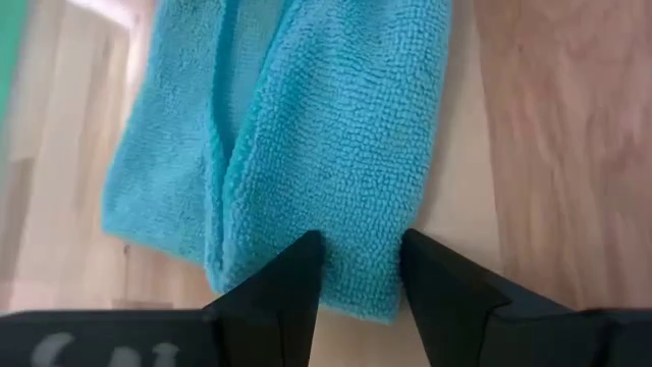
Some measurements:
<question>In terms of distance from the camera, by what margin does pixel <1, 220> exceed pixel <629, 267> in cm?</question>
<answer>10.3 cm</answer>
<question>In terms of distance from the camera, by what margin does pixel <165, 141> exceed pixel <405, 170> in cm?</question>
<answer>3.6 cm</answer>
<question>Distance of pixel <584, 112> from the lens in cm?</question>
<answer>8.0 cm</answer>
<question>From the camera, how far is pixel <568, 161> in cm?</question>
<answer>8.0 cm</answer>
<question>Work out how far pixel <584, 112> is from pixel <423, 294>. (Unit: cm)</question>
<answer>6.0 cm</answer>
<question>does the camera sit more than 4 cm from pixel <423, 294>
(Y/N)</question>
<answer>Y</answer>
